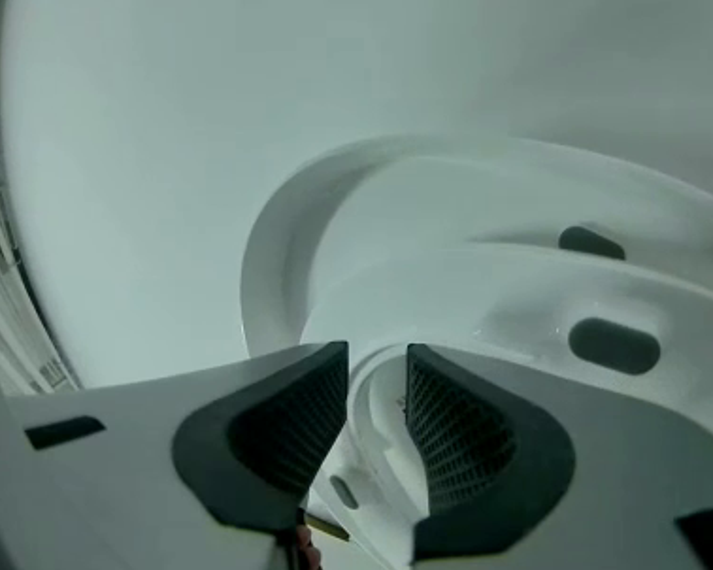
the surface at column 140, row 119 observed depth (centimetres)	28.8
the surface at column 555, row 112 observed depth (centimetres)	12.5
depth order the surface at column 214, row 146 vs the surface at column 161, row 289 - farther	surface at column 161, row 289
